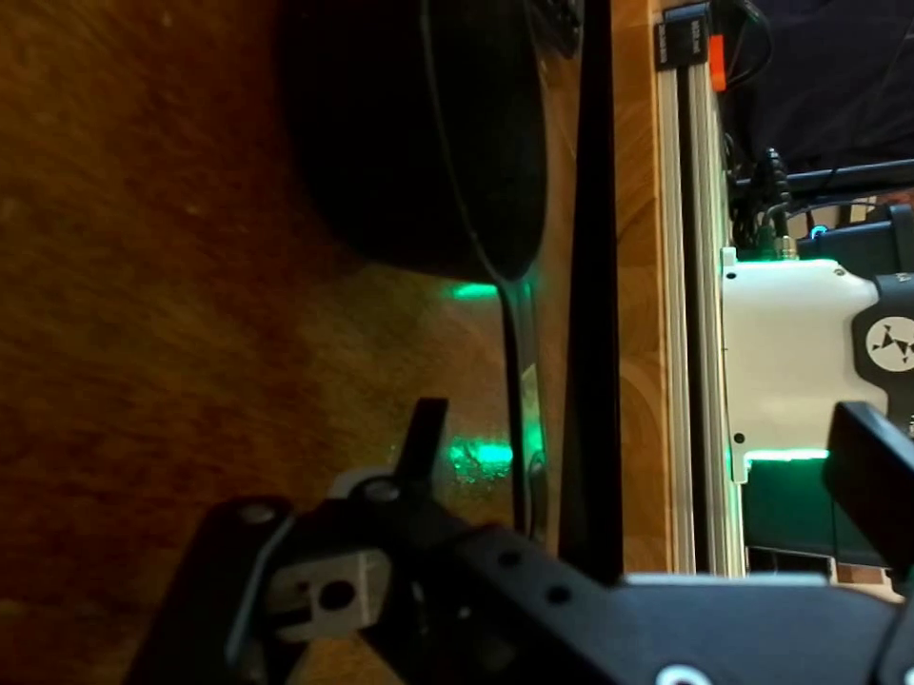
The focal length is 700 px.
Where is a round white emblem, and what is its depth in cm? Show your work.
Pixel: (895, 341)
Edge pixels: (897, 317), (897, 372)
Size in pixels = 372 - 317 = 55 px
True size: about 3.6 cm
Depth = focal length * true size / size in pixels = 700 * 3.6 / 55 = 45.8 cm
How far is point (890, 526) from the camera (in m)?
0.134
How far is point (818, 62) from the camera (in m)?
1.275
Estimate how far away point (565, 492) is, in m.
0.365
